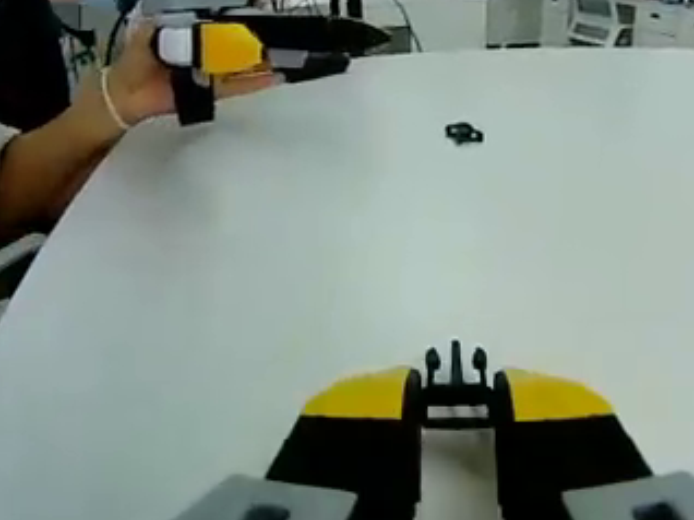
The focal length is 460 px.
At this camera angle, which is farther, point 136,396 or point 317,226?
point 317,226

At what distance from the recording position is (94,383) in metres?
0.16

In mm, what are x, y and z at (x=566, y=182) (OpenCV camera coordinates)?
(136, -46, 260)

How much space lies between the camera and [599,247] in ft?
0.66

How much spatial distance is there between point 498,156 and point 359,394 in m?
0.24

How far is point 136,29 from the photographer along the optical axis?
303 millimetres

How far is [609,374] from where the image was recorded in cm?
13.8

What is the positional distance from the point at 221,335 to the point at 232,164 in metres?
0.18

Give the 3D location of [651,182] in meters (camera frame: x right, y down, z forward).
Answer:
(0.195, -0.045, 0.246)

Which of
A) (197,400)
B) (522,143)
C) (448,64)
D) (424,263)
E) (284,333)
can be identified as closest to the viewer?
(197,400)

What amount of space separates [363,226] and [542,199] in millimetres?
104

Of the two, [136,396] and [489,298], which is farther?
[489,298]

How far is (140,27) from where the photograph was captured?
0.30 m

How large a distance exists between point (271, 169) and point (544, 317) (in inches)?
8.32

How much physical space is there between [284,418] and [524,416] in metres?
0.08

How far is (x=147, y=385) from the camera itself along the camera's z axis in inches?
6.26

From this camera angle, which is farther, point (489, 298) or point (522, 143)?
point (522, 143)

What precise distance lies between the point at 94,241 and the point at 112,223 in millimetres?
21

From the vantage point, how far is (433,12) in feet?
6.18

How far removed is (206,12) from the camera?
0.997ft

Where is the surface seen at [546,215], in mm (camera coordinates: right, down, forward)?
(107, -23, 231)

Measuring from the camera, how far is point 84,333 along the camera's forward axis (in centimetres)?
18.3

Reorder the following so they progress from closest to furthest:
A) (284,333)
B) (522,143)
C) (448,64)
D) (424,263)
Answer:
(284,333), (424,263), (522,143), (448,64)
